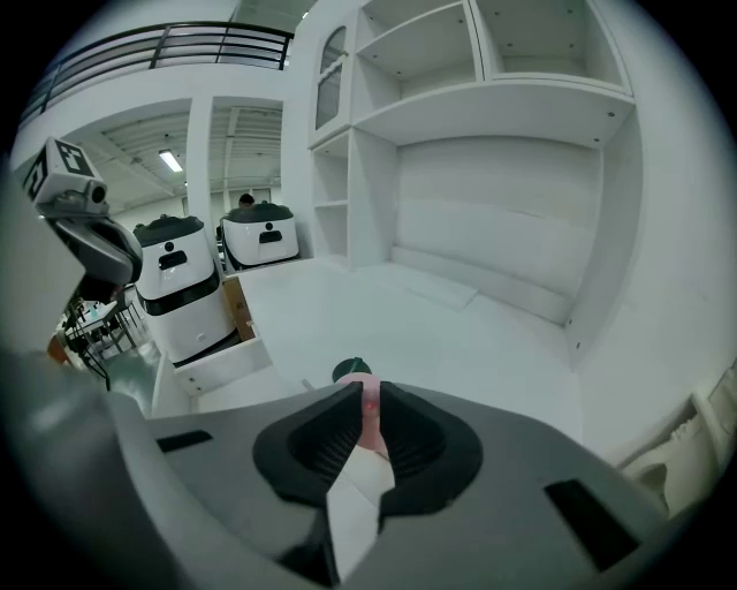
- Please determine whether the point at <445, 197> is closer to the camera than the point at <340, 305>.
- no
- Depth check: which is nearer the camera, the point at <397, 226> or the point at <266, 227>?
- the point at <397, 226>
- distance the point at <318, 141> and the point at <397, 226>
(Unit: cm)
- ~48.6 cm
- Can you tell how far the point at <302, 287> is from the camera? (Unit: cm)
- ~50.7 cm
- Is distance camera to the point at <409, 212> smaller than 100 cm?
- yes
